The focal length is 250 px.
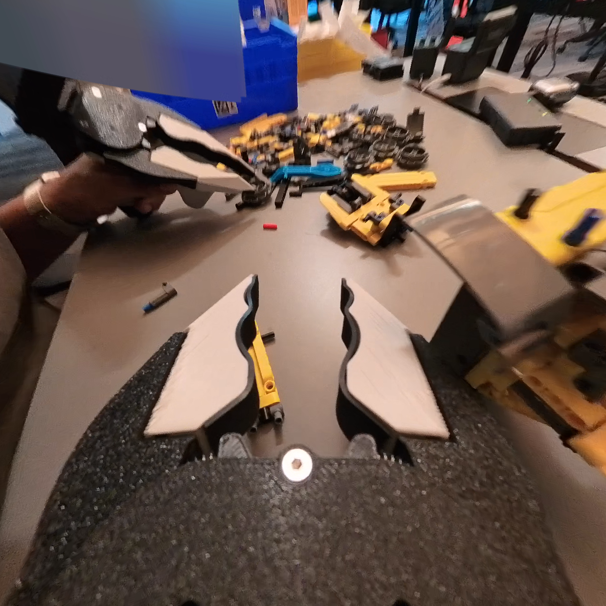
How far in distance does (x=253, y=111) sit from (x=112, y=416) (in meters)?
0.573

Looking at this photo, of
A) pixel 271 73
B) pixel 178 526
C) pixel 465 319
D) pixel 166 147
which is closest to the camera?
pixel 178 526

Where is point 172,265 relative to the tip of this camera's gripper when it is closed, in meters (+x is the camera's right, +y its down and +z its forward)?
(-0.137, -0.024, 0.114)

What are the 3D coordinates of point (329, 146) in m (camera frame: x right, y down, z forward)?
(0.040, -0.233, 0.380)

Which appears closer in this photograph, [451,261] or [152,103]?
[451,261]

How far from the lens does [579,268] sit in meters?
0.073

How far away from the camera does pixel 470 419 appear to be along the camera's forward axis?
2.54 inches

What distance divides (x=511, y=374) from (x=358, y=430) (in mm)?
99

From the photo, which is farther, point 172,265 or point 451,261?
point 172,265

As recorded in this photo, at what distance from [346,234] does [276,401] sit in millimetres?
183

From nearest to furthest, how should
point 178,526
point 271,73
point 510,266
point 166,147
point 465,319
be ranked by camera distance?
point 178,526 < point 510,266 < point 465,319 < point 166,147 < point 271,73

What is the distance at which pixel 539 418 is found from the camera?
0.403ft

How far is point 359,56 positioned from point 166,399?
857 mm

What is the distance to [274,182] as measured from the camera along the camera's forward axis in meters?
0.336

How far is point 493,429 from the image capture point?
63 mm

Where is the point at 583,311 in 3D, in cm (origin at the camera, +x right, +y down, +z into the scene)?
(9.6, 0.3, 8.6)

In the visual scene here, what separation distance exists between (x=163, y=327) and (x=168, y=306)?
22 mm

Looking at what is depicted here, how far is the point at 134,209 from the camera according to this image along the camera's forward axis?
30.7 centimetres

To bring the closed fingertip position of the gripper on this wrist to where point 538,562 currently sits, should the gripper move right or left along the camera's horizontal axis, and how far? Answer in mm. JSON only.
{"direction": "right", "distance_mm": 40}

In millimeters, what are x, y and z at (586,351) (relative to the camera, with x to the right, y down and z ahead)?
(98, 17, 88)

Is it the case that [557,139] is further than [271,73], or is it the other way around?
[271,73]

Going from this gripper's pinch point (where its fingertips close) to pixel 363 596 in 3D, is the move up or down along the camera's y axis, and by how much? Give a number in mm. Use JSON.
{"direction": "down", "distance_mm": 57}

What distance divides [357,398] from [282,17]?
110.6 cm

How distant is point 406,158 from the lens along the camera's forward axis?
32.7cm

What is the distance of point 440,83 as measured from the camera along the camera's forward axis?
19.95 inches

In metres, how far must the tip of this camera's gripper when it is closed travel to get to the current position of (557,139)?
0.404

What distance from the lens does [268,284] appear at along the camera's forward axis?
0.238 meters
